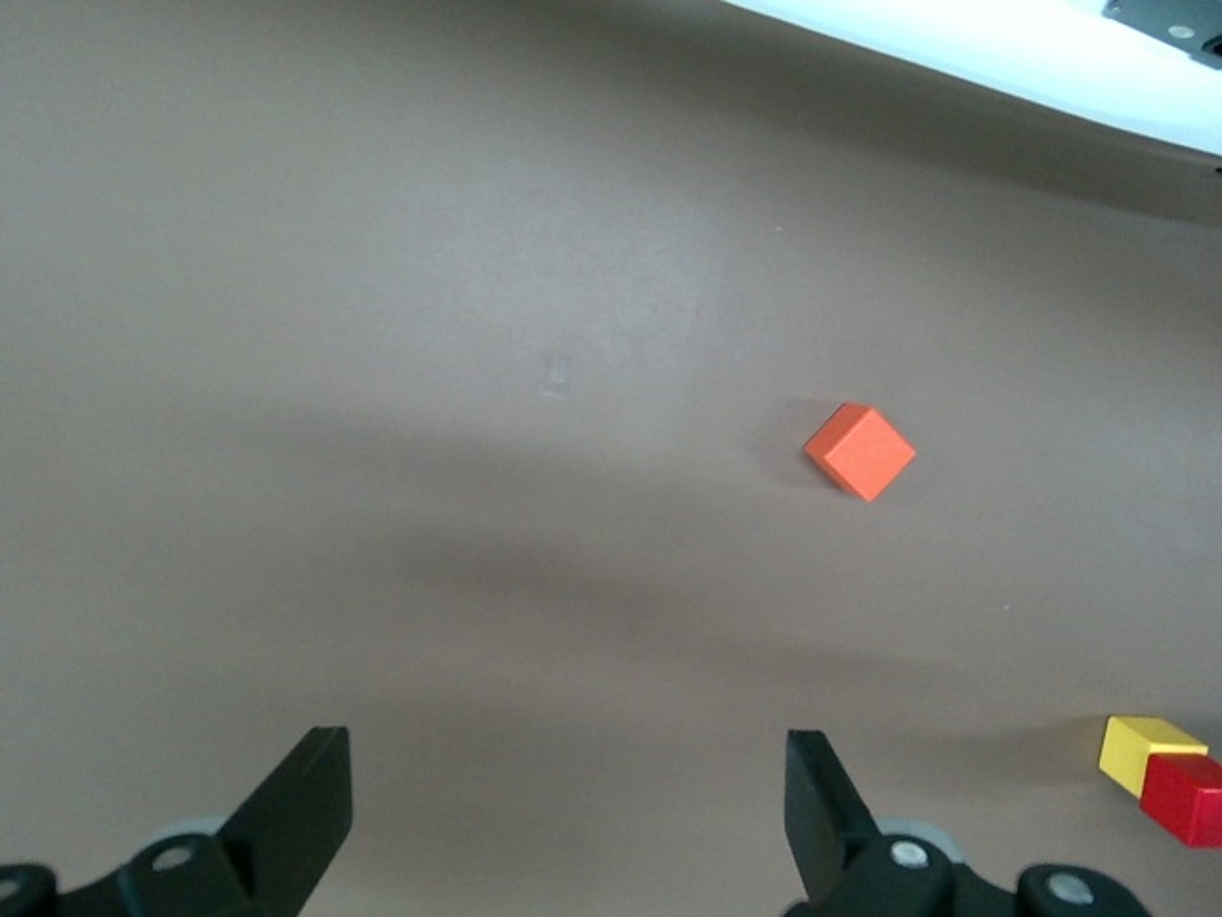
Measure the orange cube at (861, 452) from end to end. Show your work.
Real span ≈ 6.3 cm
Edges: (829, 420), (891, 482)
Apparent span = √((891 - 829)² + (482 - 420)²) = 88 px
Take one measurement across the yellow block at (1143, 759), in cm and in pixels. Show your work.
Real span ≈ 6.4 cm
Edges: (1127, 788), (1165, 722)
Apparent span = √((1165 - 1127)² + (788 - 722)²) = 76 px
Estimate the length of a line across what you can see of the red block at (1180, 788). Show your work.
Real span ≈ 6.1 cm
Edges: (1180, 755), (1180, 839)
Apparent span = 839 - 755 = 84 px
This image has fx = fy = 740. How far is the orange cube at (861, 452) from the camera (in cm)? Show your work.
Depth = focal length × real span / apparent span = 740 × 6.3 / 88 = 53.0 cm
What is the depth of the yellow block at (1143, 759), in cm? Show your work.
Depth = focal length × real span / apparent span = 740 × 6.4 / 76 = 62.3 cm
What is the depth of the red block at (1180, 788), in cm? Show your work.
Depth = focal length × real span / apparent span = 740 × 6.1 / 84 = 53.7 cm
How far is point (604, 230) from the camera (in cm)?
53.3
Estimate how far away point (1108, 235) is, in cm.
56.5
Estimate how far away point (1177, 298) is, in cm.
57.7
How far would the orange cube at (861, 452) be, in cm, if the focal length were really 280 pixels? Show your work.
Depth = focal length × real span / apparent span = 280 × 6.3 / 88 = 20.0 cm
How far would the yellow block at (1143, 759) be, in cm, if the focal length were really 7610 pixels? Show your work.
Depth = focal length × real span / apparent span = 7610 × 6.4 / 76 = 640.8 cm
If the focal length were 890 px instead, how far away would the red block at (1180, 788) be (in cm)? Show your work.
Depth = focal length × real span / apparent span = 890 × 6.1 / 84 = 64.6 cm
